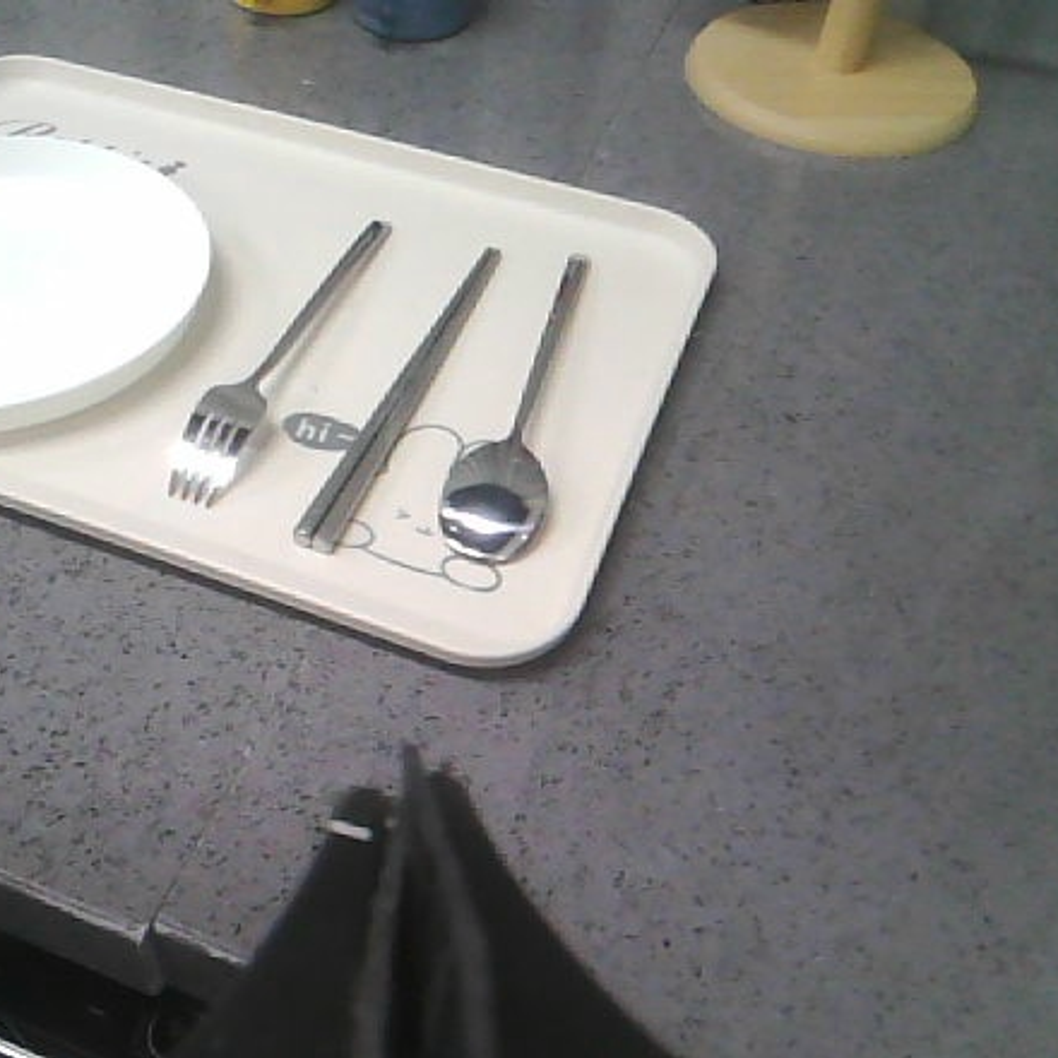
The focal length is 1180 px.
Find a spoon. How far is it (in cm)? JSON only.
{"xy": [496, 498], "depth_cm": 41.1}
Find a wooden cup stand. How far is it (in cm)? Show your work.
Position in the image: (833, 78)
Opposite edges: (688, 78), (972, 78)
Apparent size = 972 - 688 = 284 px
Actual size ~ 14.5 cm
Distance = focal length * actual size / apparent size = 1180 * 14.5 / 284 = 60.2 cm
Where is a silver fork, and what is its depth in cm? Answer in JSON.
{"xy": [229, 409], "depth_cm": 42.3}
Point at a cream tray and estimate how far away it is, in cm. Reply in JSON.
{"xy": [282, 186], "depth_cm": 54.7}
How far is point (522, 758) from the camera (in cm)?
35.0
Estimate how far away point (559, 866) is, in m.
0.328
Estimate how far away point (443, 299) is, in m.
0.496
